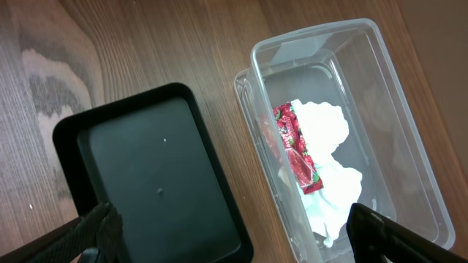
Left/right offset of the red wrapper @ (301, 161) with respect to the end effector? 9.8 centimeters right
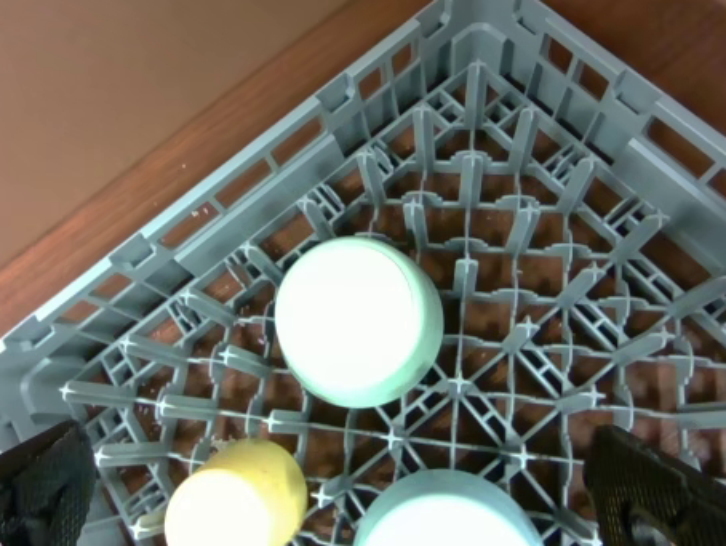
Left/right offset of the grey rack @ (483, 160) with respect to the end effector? 11.2 centimeters right
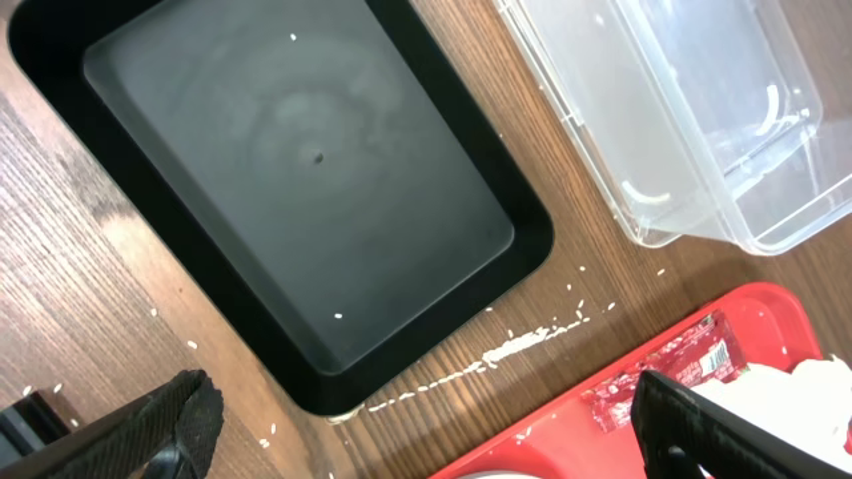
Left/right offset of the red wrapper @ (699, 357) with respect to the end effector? 20.9 centimeters right
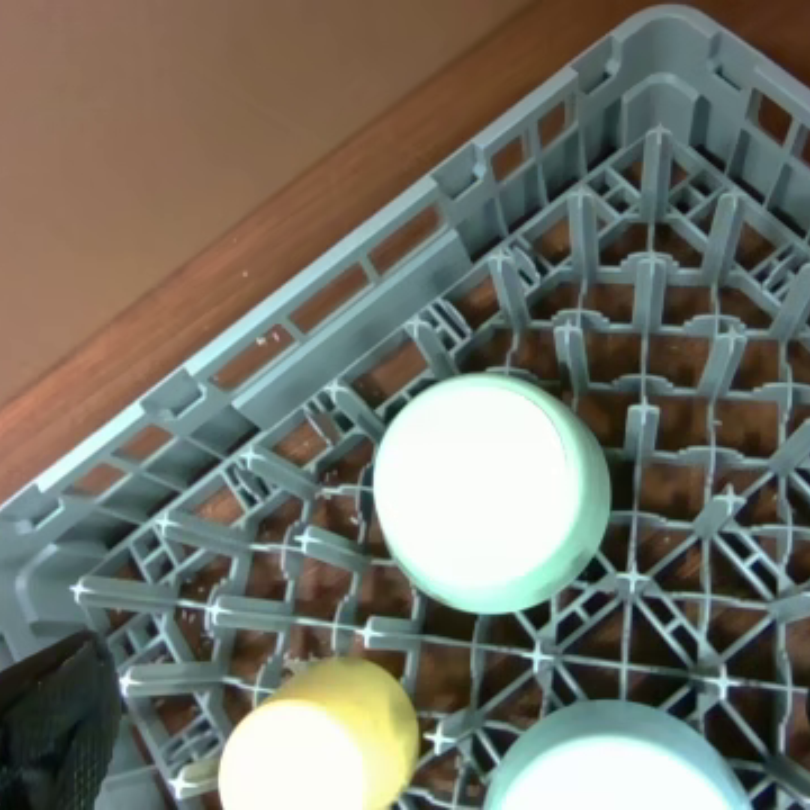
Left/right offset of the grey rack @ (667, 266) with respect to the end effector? 11.1 centimeters right
